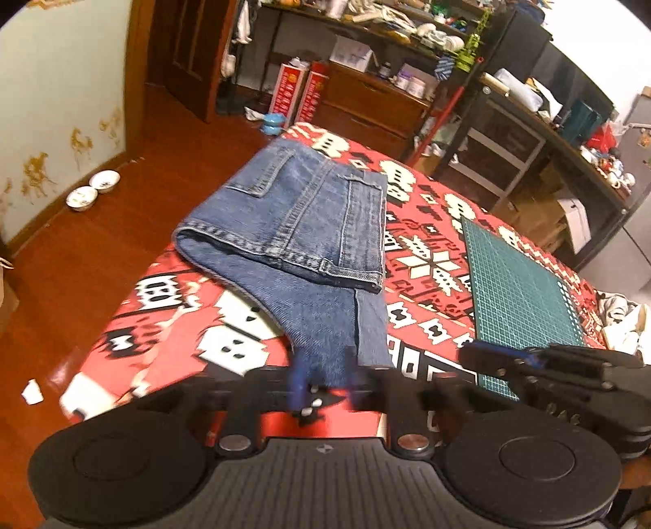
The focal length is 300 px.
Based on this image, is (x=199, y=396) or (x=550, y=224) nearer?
(x=199, y=396)

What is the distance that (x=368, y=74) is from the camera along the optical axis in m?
1.175

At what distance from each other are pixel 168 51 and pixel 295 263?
2.220m

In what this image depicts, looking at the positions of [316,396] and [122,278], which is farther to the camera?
[122,278]

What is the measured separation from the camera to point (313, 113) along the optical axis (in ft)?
4.706

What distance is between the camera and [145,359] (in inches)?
7.19

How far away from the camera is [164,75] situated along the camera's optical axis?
155.3 cm

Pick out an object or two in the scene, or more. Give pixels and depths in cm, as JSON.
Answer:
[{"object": "counter", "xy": [431, 244], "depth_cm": 38.5}, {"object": "jeans", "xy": [309, 228], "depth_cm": 28.2}]

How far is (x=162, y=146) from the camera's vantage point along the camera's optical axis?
46.36 inches

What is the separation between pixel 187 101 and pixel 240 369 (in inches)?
75.46

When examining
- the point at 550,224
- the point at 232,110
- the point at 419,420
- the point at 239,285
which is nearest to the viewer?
the point at 419,420

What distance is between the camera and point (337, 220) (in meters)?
0.305

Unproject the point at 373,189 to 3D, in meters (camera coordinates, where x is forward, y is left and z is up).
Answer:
(0.367, -0.061, 0.120)

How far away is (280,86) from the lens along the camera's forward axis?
138.5cm

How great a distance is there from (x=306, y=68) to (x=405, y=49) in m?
0.519

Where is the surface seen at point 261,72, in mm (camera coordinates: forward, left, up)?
(1594, 421, 1384)

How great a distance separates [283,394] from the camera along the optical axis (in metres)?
0.091

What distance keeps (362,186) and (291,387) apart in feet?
1.026
